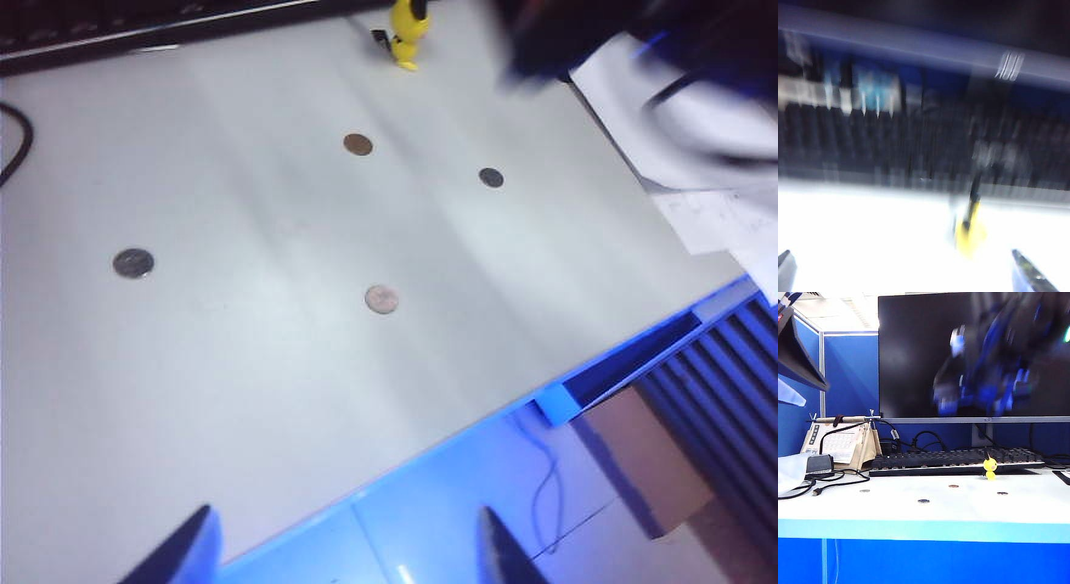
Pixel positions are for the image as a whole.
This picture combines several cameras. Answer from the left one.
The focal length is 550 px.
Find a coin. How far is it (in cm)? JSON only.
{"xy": [355, 145], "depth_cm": 38.1}
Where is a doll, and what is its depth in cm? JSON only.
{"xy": [408, 29], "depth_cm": 42.0}
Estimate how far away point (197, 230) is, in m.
0.309
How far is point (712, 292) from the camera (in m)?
0.396
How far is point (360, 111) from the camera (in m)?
0.403
